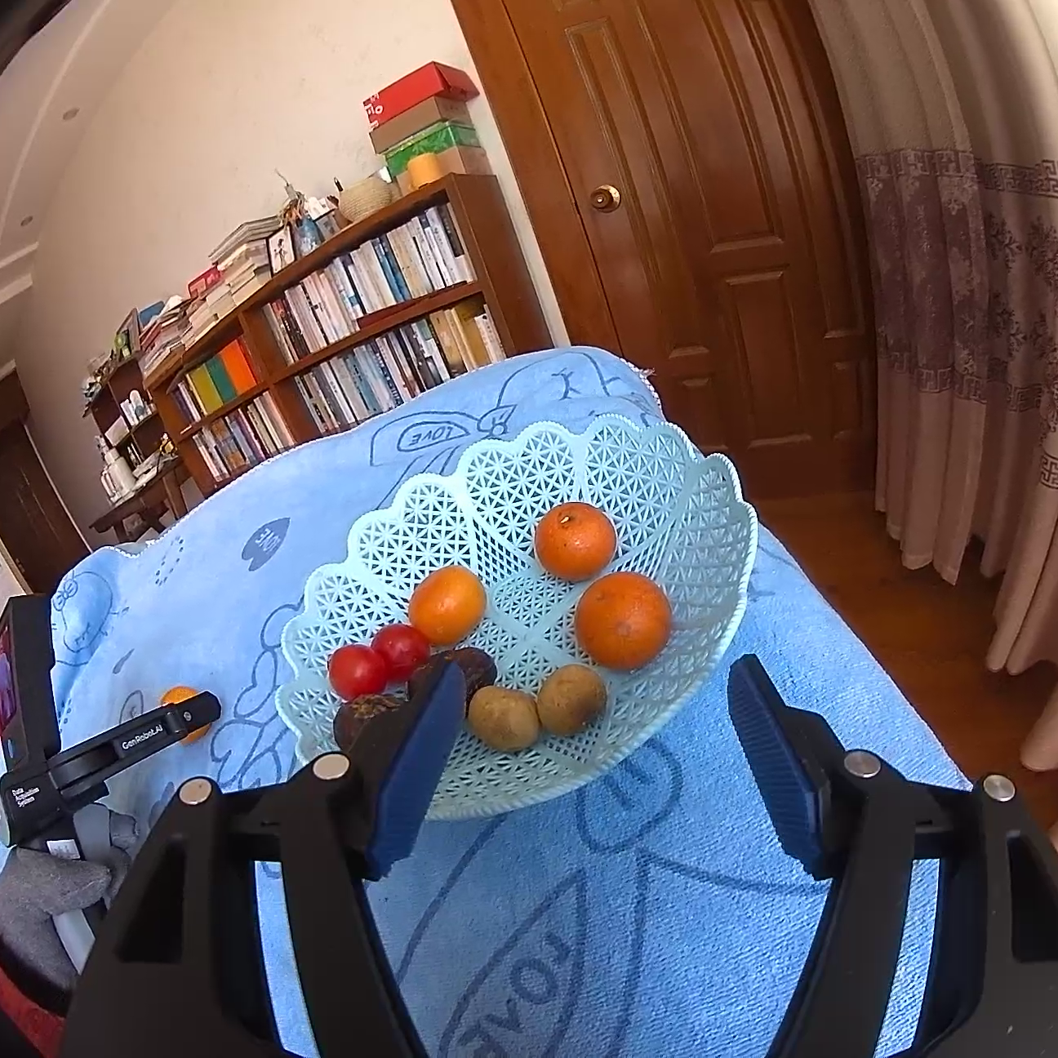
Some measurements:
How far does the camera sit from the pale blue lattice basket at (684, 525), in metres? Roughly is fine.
approximately 0.22 m

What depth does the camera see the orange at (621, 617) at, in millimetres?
approximately 184 mm

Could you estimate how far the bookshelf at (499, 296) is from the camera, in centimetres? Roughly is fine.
approximately 104 cm

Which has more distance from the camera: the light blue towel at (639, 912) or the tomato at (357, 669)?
the tomato

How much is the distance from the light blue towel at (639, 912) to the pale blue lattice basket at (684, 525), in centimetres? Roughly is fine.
approximately 16 cm

